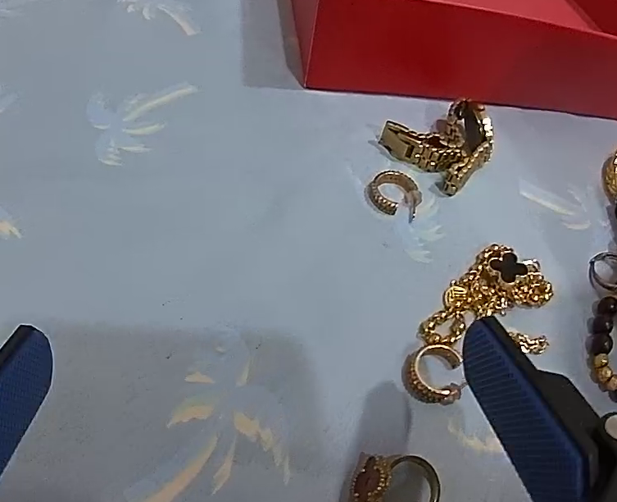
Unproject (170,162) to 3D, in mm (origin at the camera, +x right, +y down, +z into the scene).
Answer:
(-49, -31, 172)

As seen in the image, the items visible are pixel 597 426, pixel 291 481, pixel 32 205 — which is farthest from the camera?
pixel 32 205

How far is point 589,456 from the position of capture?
6.8 cm

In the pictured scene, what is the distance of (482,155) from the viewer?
0.615 feet

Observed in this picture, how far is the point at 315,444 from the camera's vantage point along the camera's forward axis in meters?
0.13

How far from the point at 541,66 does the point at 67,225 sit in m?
0.21

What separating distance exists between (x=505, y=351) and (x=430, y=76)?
14.5cm

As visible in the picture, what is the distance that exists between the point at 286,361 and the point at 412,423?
0.04m

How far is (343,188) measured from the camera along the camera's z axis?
0.18 meters

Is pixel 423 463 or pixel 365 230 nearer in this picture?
pixel 423 463

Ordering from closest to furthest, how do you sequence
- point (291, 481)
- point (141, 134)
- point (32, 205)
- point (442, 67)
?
point (291, 481) → point (32, 205) → point (141, 134) → point (442, 67)

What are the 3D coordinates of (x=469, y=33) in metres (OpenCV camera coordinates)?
(0.070, -0.088, 0.190)

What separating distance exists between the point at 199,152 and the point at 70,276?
66 mm

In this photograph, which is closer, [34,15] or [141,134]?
[141,134]

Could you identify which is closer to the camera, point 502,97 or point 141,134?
point 141,134

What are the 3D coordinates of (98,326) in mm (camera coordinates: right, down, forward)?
(-59, 23, 134)

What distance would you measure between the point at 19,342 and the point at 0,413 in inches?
0.72

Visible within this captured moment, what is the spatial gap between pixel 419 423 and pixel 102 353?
0.293ft

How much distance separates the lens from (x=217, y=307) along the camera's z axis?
0.14m

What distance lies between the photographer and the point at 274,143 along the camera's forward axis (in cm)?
18.6

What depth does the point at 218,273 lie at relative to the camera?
151 millimetres

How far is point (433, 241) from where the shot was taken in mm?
171

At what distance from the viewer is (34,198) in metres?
0.15
